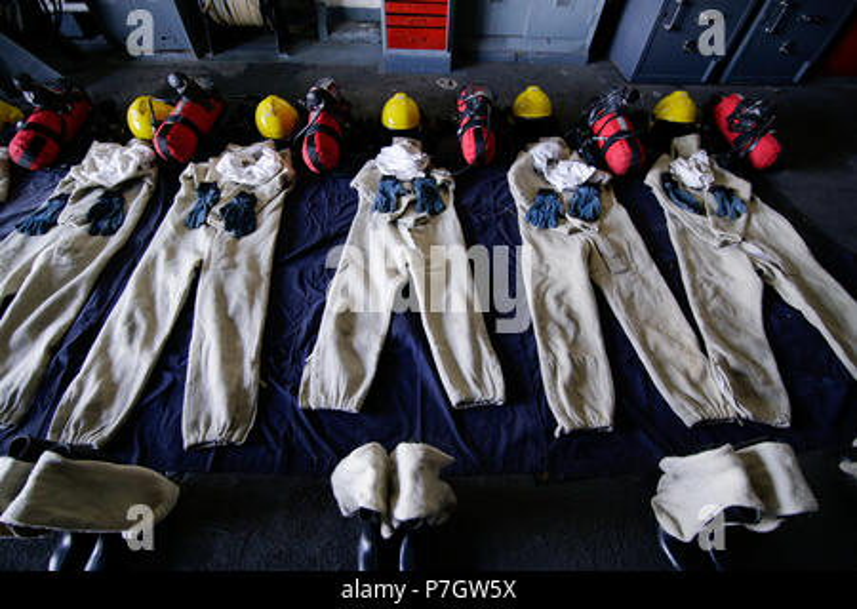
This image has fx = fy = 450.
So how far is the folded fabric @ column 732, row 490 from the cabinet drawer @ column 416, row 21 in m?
2.56 m

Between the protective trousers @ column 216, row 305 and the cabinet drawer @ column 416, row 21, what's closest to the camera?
the protective trousers

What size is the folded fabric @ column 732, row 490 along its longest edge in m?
0.34 m

